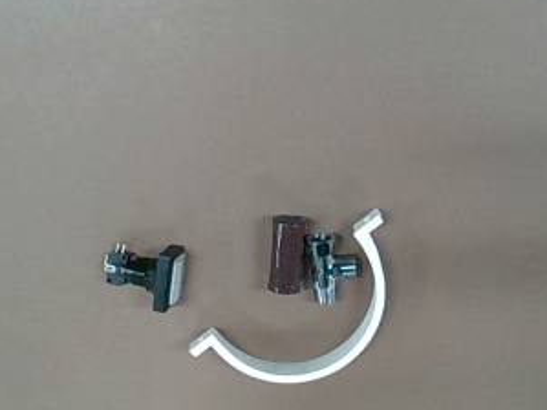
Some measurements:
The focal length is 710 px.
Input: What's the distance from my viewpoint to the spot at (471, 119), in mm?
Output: 573 millimetres
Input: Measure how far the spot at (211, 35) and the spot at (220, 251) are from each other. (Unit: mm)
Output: 178 millimetres
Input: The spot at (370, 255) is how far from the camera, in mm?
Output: 575 millimetres
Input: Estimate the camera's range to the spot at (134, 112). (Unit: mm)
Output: 579 millimetres
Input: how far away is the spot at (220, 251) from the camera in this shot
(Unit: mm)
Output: 604 millimetres
